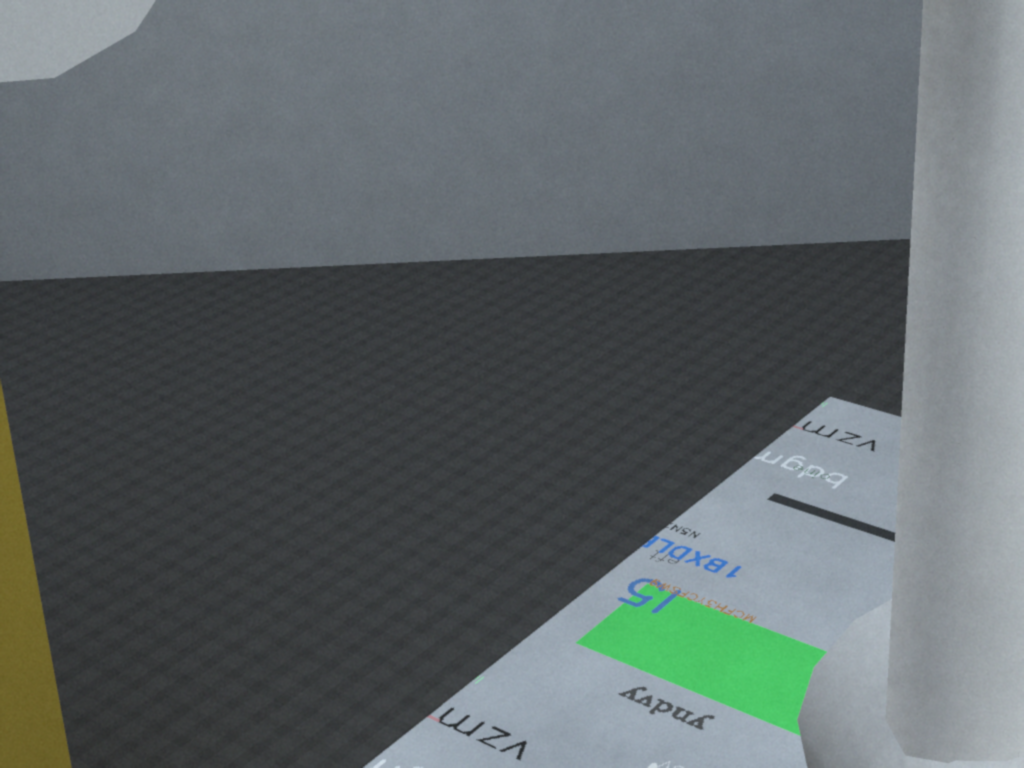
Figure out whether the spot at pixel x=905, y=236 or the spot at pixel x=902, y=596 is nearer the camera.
The spot at pixel x=902, y=596

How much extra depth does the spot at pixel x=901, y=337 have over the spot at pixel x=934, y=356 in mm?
About 2499 mm

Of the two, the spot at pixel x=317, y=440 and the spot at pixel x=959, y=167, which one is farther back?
The spot at pixel x=317, y=440

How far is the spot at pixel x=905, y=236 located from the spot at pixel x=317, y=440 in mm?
About 1273 mm

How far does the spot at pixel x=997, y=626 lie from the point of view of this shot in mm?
About 412 mm

